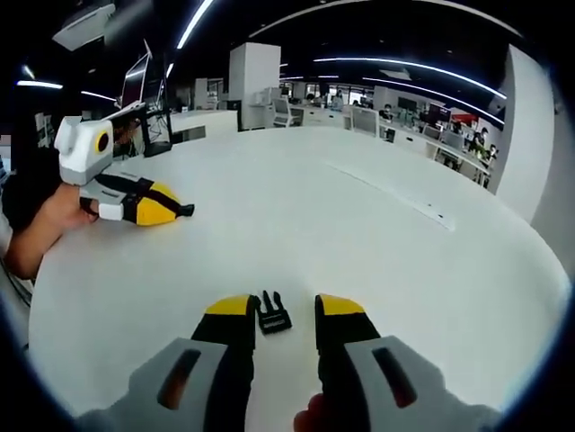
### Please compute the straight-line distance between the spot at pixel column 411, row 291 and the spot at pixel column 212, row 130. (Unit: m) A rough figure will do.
2.14 m

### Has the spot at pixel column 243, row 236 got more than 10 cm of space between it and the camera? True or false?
true

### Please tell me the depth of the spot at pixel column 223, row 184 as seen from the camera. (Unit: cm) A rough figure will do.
28 cm

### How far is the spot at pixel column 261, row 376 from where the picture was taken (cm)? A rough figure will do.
8 cm

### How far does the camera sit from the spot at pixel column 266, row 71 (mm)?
3683 mm

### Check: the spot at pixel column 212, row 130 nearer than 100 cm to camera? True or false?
false

